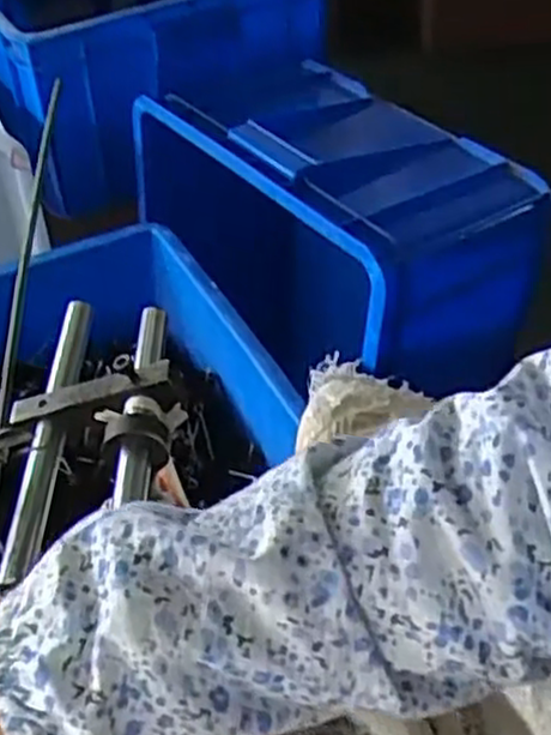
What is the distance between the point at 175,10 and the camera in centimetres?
91.7

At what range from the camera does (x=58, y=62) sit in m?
0.913

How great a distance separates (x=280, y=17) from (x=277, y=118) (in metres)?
0.164

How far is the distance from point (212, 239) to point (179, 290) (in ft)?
0.538

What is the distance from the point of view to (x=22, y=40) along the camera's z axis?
2.921 ft

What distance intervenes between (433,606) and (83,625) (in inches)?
4.51

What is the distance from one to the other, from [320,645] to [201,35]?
792mm

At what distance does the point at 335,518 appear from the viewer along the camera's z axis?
0.303m

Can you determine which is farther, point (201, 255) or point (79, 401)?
point (201, 255)

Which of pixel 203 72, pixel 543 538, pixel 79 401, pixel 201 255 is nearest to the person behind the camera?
pixel 543 538

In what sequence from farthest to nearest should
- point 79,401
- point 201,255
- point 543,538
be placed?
point 201,255 → point 79,401 → point 543,538

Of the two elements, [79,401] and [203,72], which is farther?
[203,72]

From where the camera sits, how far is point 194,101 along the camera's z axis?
2.983ft

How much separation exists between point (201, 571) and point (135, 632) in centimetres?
2.8

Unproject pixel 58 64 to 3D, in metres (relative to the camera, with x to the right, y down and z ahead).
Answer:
(-0.230, -0.320, 0.915)

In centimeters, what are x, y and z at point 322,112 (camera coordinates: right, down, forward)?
(5.1, -27.4, 94.2)

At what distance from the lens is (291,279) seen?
3.488 feet

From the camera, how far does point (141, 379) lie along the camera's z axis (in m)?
0.456

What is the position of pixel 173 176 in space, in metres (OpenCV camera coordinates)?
(-0.115, -0.215, 0.988)

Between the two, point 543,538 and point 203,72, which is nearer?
point 543,538

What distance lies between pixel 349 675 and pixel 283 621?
29 millimetres

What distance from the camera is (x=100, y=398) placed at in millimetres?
458

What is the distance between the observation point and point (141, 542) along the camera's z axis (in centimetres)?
29.9
